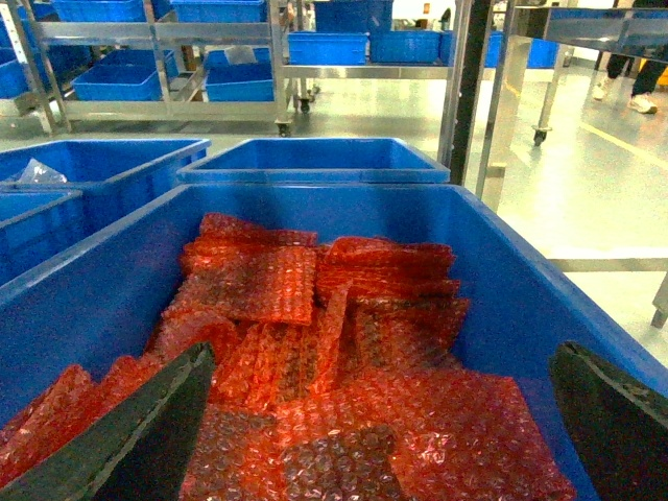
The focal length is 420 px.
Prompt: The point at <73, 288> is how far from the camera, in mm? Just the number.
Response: 287

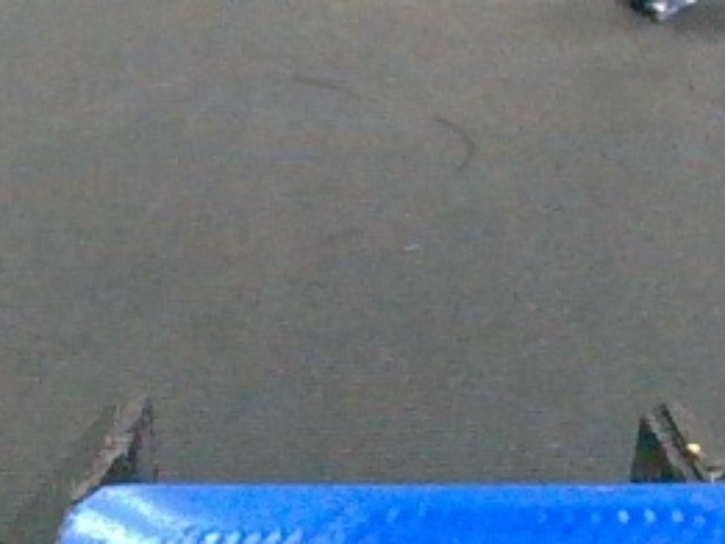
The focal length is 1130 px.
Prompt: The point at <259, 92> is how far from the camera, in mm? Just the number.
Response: 513

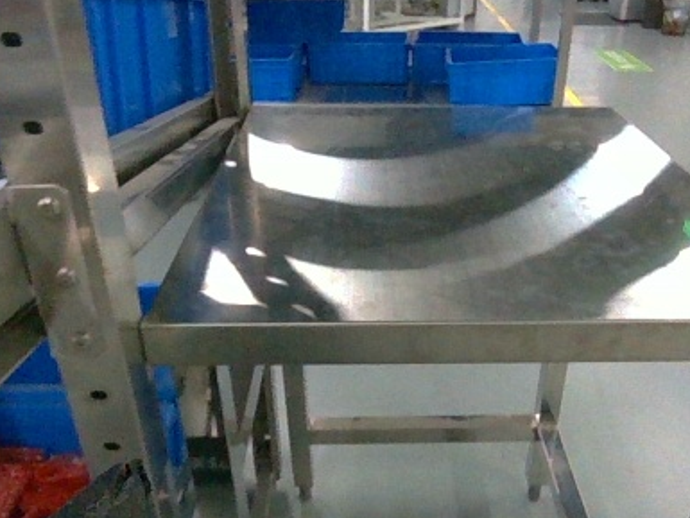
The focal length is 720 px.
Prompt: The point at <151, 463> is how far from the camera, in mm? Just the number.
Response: 555

